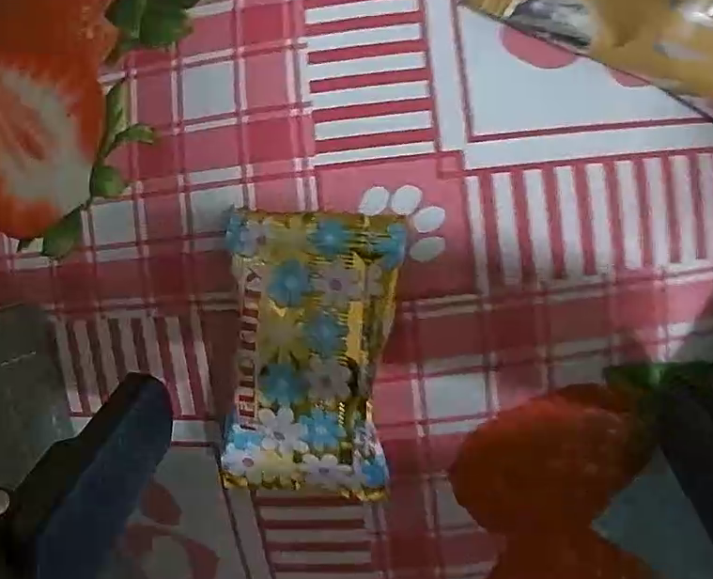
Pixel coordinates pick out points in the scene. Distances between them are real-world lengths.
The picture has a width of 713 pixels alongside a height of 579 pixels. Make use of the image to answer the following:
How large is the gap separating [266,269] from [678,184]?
0.296ft

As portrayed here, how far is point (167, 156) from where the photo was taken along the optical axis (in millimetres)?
123

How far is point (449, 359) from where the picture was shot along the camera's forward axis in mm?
121

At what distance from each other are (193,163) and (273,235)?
0.025 meters

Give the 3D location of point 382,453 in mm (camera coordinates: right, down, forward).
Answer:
(5, 37, 126)

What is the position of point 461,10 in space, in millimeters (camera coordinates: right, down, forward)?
(22, -58, 110)

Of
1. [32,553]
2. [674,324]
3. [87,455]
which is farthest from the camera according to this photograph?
[674,324]

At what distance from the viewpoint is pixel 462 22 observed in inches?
4.36

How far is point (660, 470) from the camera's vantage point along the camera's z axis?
0.365 ft

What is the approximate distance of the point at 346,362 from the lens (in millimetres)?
116

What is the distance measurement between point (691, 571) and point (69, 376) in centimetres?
15.4

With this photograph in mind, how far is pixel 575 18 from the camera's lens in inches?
4.00

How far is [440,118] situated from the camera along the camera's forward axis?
0.375 feet

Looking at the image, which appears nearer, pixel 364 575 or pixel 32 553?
pixel 32 553

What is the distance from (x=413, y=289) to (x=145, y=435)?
6.2cm

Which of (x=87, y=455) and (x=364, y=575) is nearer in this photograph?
(x=87, y=455)

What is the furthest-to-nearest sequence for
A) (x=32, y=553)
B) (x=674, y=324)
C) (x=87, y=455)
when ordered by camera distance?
(x=674, y=324) > (x=87, y=455) > (x=32, y=553)

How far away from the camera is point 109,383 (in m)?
0.133

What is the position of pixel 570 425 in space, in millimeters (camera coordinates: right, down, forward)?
(47, 31, 120)

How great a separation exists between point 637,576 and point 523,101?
0.121 metres

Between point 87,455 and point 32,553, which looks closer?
point 32,553

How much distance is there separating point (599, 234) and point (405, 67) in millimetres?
54

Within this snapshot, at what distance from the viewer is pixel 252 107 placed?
0.389 ft
